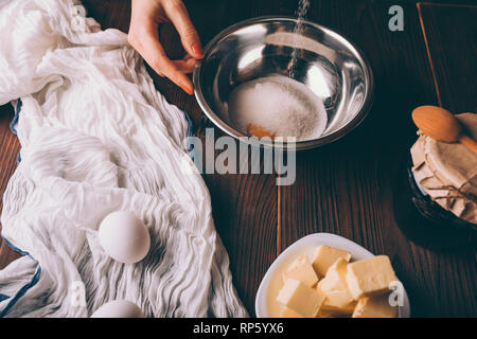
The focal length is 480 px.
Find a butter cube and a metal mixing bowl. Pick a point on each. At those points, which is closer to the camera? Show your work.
Butter cube: pixel (336, 287), depth ~ 42.5 cm
Metal mixing bowl: pixel (274, 57), depth ~ 60.5 cm
Comparison: 42.5 < 60.5
Answer: butter cube
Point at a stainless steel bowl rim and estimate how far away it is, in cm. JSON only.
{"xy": [297, 143], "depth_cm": 47.5}
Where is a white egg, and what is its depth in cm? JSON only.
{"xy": [124, 237], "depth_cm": 45.9}
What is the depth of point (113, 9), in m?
0.644
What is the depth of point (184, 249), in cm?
48.7
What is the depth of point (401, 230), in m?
0.494
